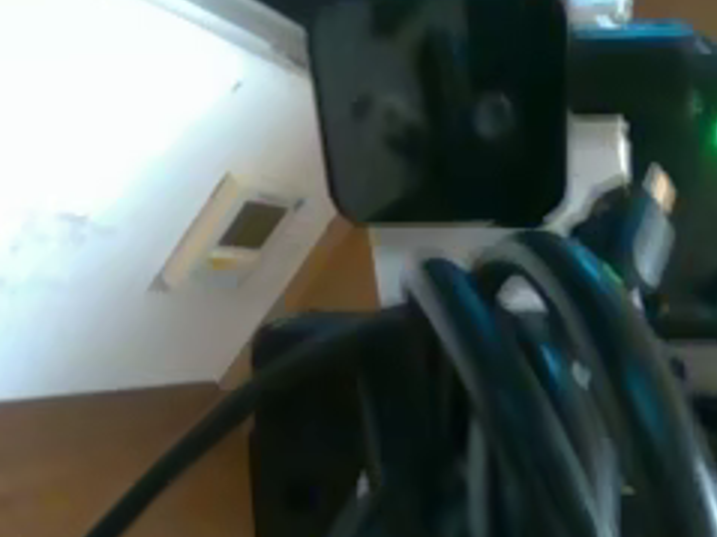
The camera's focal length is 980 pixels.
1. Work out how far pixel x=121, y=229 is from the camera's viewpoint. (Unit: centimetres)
Approximately 81.9 cm
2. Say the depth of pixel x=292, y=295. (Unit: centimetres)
Approximately 111.2 cm
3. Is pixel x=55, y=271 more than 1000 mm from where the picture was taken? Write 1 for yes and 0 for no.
0
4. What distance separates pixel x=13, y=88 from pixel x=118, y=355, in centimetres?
Approximately 36.0 cm
